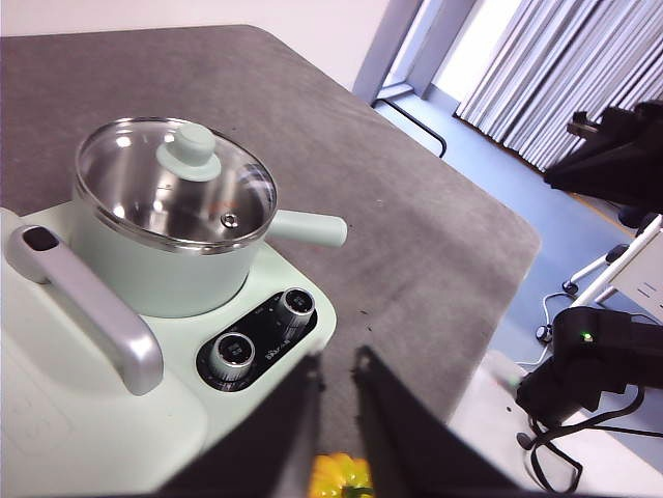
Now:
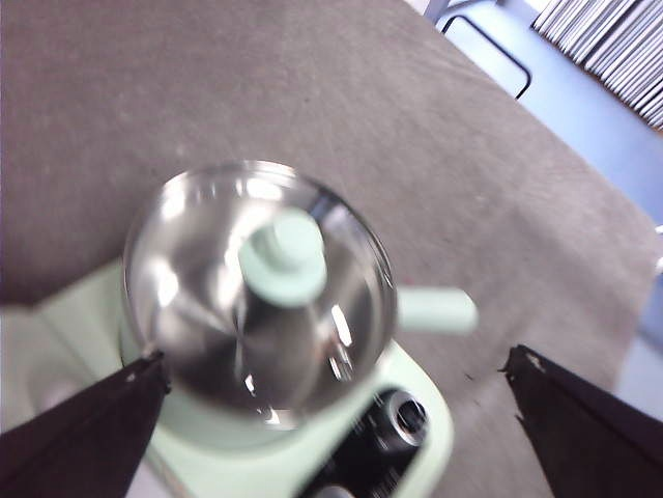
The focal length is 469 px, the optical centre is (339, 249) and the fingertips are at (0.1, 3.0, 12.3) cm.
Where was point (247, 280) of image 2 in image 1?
[161, 165]
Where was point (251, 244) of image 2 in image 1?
[166, 146]
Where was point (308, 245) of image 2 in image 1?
[206, 141]
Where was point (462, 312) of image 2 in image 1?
[337, 230]
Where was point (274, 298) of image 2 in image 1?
[179, 174]
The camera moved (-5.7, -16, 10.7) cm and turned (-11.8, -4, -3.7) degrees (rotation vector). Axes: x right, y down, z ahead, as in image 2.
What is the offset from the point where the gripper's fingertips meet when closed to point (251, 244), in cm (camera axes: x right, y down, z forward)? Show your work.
In image 1: (166, 146)
Lens distortion: small
Without the rotation = (166, 146) rotated by (11.8, 4, 3.7) degrees = (202, 31)
Disparity in y = 31 − 244 = -213 px
Pixels from centre = 31 − 249 = -218 px
Depth = (focal length × move down − pixels from centre × move ahead) ÷ disparity = (469 × (-16) − (-218) × 10.7) ÷ (-213) = (-7504 − (-2332.6)) ÷ (-213) = -5171.4 ÷ (-213) = 24.3 cm
Right of the camera = (x − centre x) × depth ÷ focal length = (251 − 339) × 24.3 ÷ 469 = -4.6 cm
Down from the camera = (y − centre y) × depth ÷ focal length = (244 − 249) × 24.3 ÷ 469 = -0.3 cm
From the fingertips = (right, down, depth) − fingertips = (-4.6, -0.3, 24.3) − (0.1, 3.0, 12.3) = (-4.7, -3.3, 12.0) cm
Between the fingers? no
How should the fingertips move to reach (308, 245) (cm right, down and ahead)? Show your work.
In image 1: (206, 141)
Lens distortion: small
Without the rotation = (206, 141) rotated by (11.8, 4, 3.7) degrees = (243, 28)
Disparity in y = 28 − 245 = -217 px
Pixels from centre = 28 − 249 = -221 px
Depth = (focal length × move down − pixels from centre × move ahead) ÷ disparity = (469 × (-16) − (-221) × 10.7) ÷ (-217) = (-7504 − (-2364.7)) ÷ (-217) = -5139.3 ÷ (-217) = 23.7 cm
Right of the camera = (x − centre x) × depth ÷ focal length = (308 − 339) × 23.7 ÷ 469 = -1.6 cm
Down from the camera = (y − centre y) × depth ÷ focal length = (245 − 249) × 23.7 ÷ 469 = -0.2 cm
From the fingertips = (right, down, depth) − fingertips = (-1.6, -0.2, 23.7) − (0.1, 3.0, 12.3) = (-1.7, -3.2, 11.4) cm
Between the fingers? no
